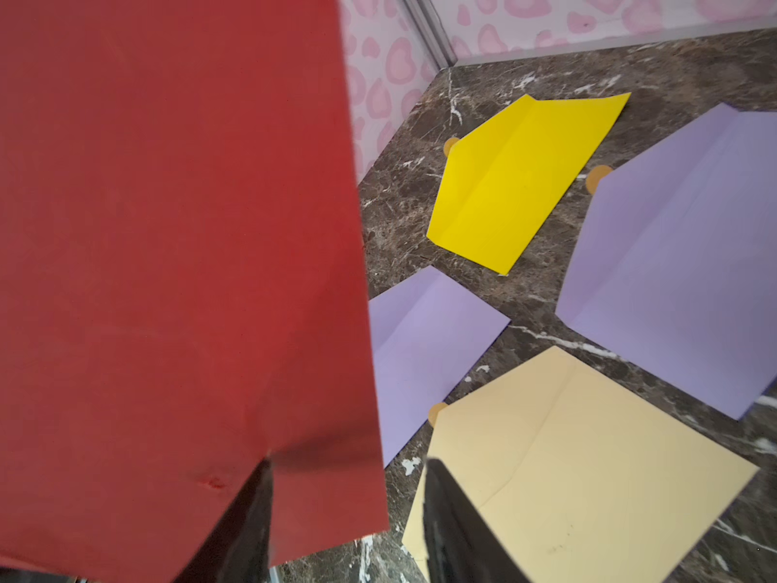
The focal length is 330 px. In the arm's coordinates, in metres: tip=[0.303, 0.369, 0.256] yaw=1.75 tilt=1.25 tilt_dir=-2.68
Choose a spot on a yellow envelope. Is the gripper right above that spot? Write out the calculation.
Yellow envelope: at (597, 487)
Going straight down, the gripper lands at: (556, 543)
Offset right in the image ~ 0.039 m
Offset up in the image ~ 0.031 m
Image right, in the arm's axes = (cos(yaw), sin(yaw)) = (cos(1.75), sin(1.75)) = (-0.178, 0.984)
Image up, in the arm's axes = (-sin(yaw), cos(yaw)) = (-0.984, -0.178)
Move = offset right * image right + offset up * image up = 0.039 * (-0.178, 0.984) + 0.031 * (-0.984, -0.178) = (-0.037, 0.033) m
Goal = tip + move = (0.303, 0.369) + (-0.037, 0.033) = (0.266, 0.402) m
Length of the move = sqrt((-0.037)**2 + 0.033**2) = 0.050 m
Lined up (within 0.02 m)? 0.050 >= 0.02, so no
